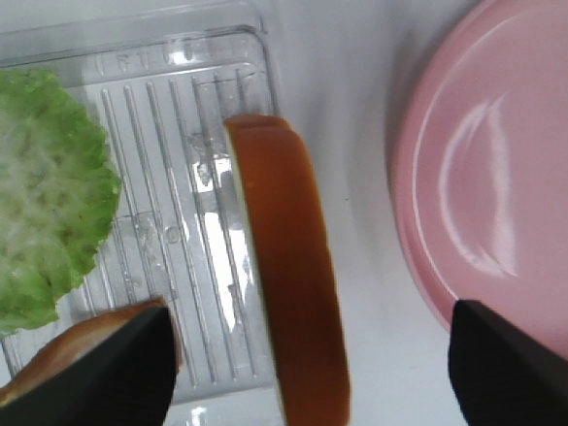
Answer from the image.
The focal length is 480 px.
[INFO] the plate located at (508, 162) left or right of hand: right
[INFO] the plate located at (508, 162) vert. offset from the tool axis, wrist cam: 7 millimetres up
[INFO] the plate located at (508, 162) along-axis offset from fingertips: 141 millimetres
